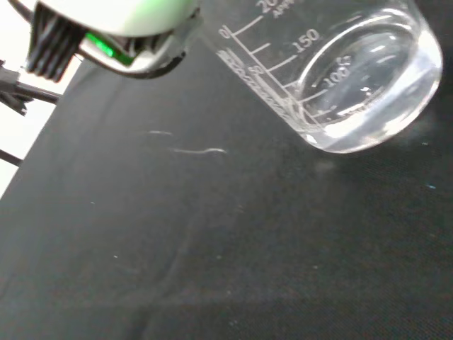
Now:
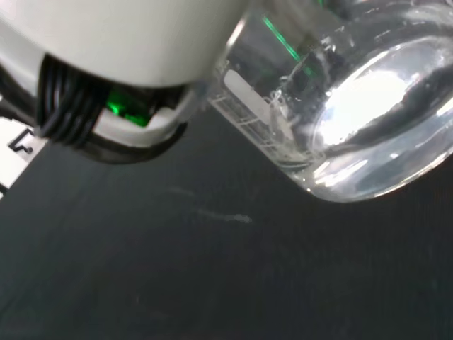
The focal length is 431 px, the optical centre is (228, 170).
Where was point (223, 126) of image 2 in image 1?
[203, 54]
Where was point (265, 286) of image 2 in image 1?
[236, 218]
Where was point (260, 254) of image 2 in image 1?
[232, 184]
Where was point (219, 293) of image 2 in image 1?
[190, 234]
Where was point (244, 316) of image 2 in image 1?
[213, 255]
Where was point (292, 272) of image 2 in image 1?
[264, 198]
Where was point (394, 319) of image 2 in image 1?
[376, 234]
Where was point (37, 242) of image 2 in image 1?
[38, 209]
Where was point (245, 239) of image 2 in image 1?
[219, 171]
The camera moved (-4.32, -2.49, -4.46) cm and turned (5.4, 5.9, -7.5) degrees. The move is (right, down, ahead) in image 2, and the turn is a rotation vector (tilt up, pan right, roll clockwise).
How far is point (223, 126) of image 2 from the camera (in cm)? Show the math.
Match in image 1: (203, 54)
Lens distortion: small
With the camera's turn undone = (203, 54) rotated by (-5.4, -5.9, 7.5) degrees = (172, 91)
Disparity in x = 172 - 223 = -51 px
Pixels from centre = 172 - 228 = -56 px
Depth = (focal length × move right - pixels from centre × move ahead) / disparity = (431 × (-4.32) - (-56) × (-4.46)) / (-51) = (-1861.92 - 249.76) / (-51) = -2111.68 / (-51) = 41.4 cm
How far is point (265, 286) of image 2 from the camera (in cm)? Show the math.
Match in image 1: (236, 218)
Lens distortion: small
With the camera's turn undone = (236, 218) rotated by (-5.4, -5.9, 7.5) degrees = (182, 258)
Disparity in x = 182 - 265 = -83 px
Pixels from centre = 182 - 228 = -46 px
Depth = (focal length × move right - pixels from centre × move ahead) / disparity = (431 × (-4.32) - (-46) × (-4.46)) / (-83) = (-1861.92 - 205.16) / (-83) = -2067.08 / (-83) = 24.9 cm
